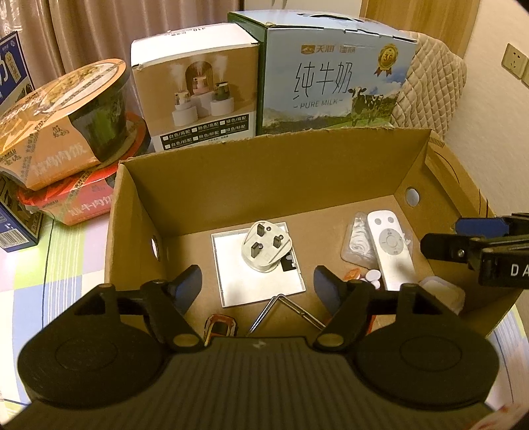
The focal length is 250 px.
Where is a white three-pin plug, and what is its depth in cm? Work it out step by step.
Pixel: (266, 246)
Opposite edges: (247, 264), (280, 228)
Span in the image = sqrt((280 - 247)**2 + (264 - 228)**2) = 49 px
Actual span ~ 5.3 cm
Distance from the camera = focal length * actual span / span in the image = 250 * 5.3 / 49 = 27.0 cm
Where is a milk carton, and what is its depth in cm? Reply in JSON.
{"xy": [331, 76], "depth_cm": 27.0}
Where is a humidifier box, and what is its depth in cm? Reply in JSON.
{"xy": [195, 89], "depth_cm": 22.6}
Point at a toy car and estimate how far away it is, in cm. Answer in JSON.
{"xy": [220, 326], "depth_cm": 20.9}
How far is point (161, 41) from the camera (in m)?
0.21
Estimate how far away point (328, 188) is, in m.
0.27
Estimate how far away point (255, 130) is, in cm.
30.6
